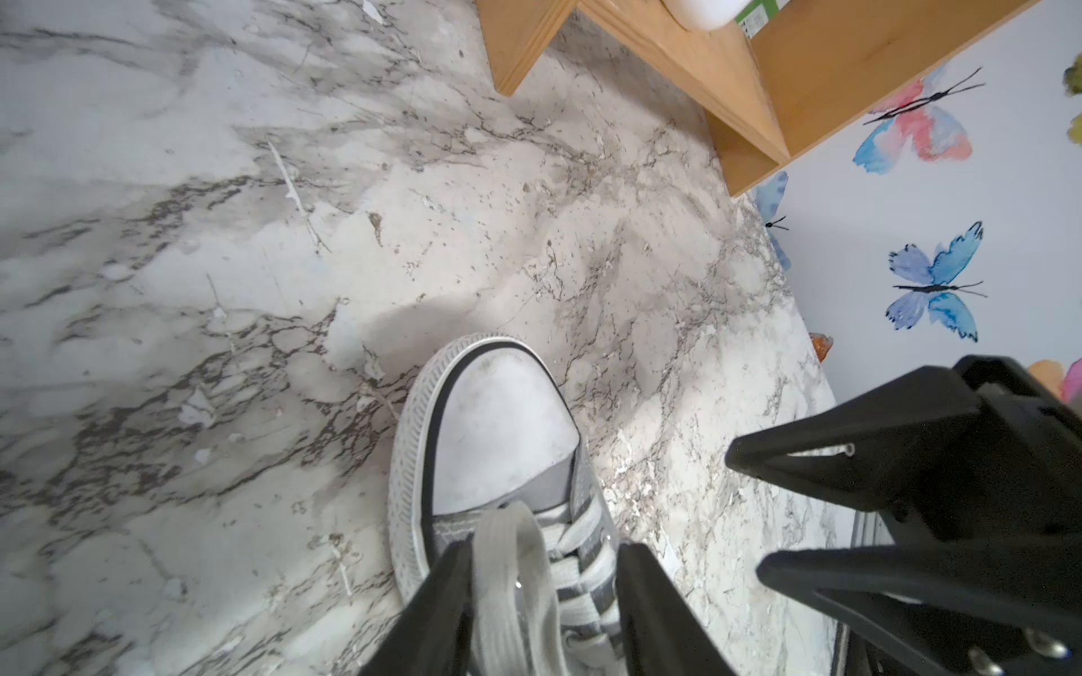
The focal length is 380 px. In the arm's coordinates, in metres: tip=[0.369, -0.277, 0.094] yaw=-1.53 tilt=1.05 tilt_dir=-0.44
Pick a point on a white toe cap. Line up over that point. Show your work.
White toe cap: pixel (497, 421)
Going straight down, the gripper lands at: (421, 545)
Error right in the picture ≈ 0.006 m
Error up in the picture ≈ 0.040 m
Picture right, in the arm's axes = (cos(yaw), sin(yaw)) = (cos(-1.53), sin(-1.53)) = (0.041, -0.999)
Picture up, in the arm's axes = (-sin(yaw), cos(yaw)) = (0.999, 0.041)
Move = error right × picture right + error up × picture up = 0.006 × (0.041, -0.999) + 0.040 × (0.999, 0.041) = (0.040, -0.004) m
Target = tip + move = (0.369, -0.277) + (0.040, -0.004) = (0.409, -0.281) m
Distance to move = √(0.040² + (-0.004)²) = 0.040 m
Lined up before the move (within 0.02 m)? 0.040 ≥ 0.02, so no
